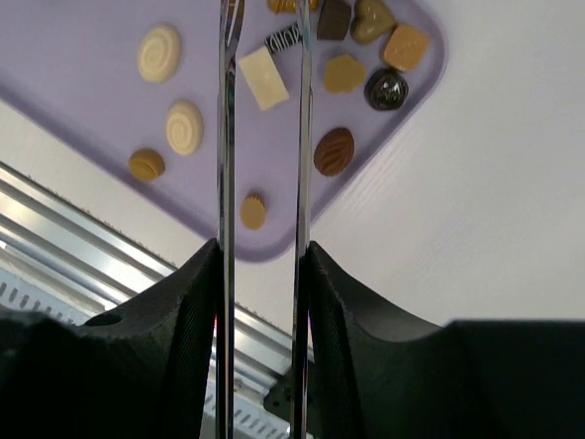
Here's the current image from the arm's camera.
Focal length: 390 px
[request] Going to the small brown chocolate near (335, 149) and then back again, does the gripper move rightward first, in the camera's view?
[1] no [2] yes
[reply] [2] yes
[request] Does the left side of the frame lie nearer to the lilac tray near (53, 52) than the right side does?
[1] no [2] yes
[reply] [2] yes
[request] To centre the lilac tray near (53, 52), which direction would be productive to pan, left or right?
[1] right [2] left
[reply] [2] left
